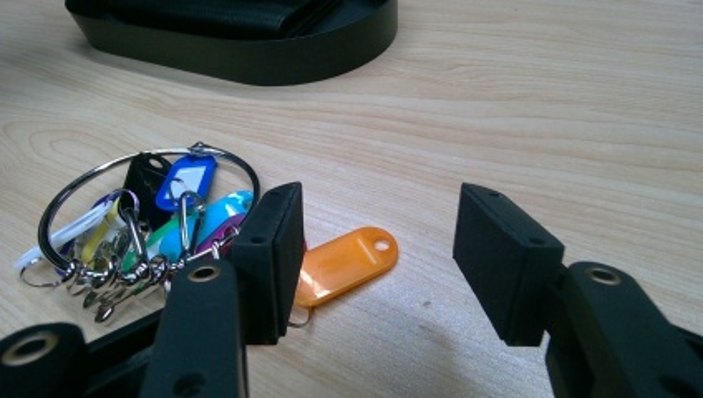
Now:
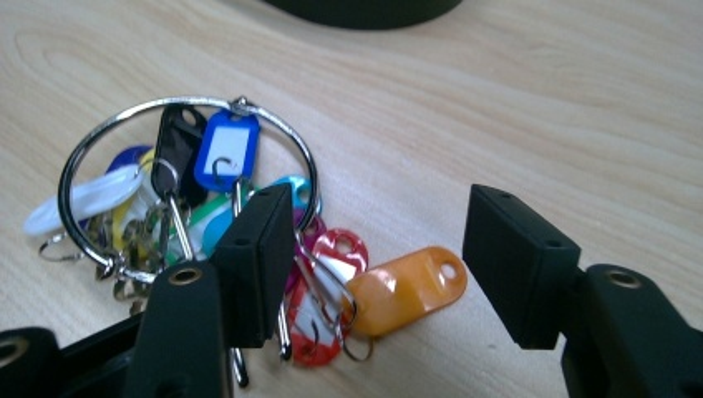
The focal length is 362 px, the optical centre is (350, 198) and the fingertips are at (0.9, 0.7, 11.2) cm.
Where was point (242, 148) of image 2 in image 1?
[198, 179]
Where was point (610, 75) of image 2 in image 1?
[521, 75]
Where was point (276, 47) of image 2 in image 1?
[232, 107]
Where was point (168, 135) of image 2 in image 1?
[135, 173]
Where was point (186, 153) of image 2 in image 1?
[149, 188]
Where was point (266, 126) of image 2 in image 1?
[221, 162]
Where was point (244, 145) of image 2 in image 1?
[200, 176]
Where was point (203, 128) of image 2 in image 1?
[167, 169]
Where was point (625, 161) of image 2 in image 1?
[543, 135]
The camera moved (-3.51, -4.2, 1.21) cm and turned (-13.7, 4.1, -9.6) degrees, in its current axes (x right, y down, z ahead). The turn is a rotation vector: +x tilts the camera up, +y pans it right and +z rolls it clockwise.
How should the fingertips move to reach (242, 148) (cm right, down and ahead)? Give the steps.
In image 1: (198, 179)
Lens distortion: small
Without the rotation = (198, 179) rotated by (13.7, -4.1, 9.6) degrees = (171, 57)
Disparity in y = 57 - 148 = -91 px
Pixels from centre = 57 - 198 = -141 px
Depth = (focal length * move down - pixels from centre * move ahead) / disparity = (362 * (-4.2) - (-141) * 1.21) / (-91) = (-1520.4 - (-170.61)) / (-91) = -1349.79 / (-91) = 14.8 cm
Right of the camera = (x - centre x) * depth / focal length = (242 - 350) * 14.8 / 362 = -4.4 cm
Down from the camera = (y - centre y) * depth / focal length = (148 - 198) * 14.8 / 362 = -2.0 cm
From the fingertips = (right, down, depth) - fingertips = (-4.4, -2.0, 14.8) - (0.9, 0.7, 11.2) = (-5.3, -2.7, 3.6) cm
Between the fingers? no
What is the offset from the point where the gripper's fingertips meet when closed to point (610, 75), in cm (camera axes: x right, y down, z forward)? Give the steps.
In image 1: (521, 75)
Lens distortion: small
Without the rotation = (521, 75) rotated by (13.7, -4.1, 9.6) degrees = (533, 7)
Disparity in x = 533 - 610 = -77 px
Pixels from centre = 533 - 350 = 183 px
Depth = (focal length * move right - pixels from centre * move ahead) / disparity = (362 * (-3.51) - 183 * 1.21) / (-77) = (-1270.62 - 221.43) / (-77) = -1492.05 / (-77) = 19.4 cm
Right of the camera: about 14.1 cm
Down from the camera: about -6.7 cm
From the fingertips = (right, down, depth) - fingertips = (14.1, -6.7, 19.4) - (0.9, 0.7, 11.2) = (13.2, -7.4, 8.2) cm
Between the fingers? no
